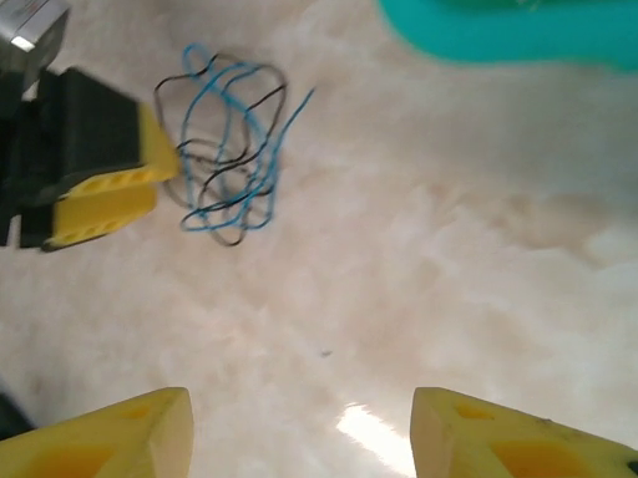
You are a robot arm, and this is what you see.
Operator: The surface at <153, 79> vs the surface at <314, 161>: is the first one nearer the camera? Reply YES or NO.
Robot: NO
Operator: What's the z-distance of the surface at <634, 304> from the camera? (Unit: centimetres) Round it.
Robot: 19 centimetres
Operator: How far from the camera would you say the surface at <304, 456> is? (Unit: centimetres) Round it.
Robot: 26 centimetres
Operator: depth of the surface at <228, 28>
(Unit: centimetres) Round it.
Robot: 31 centimetres
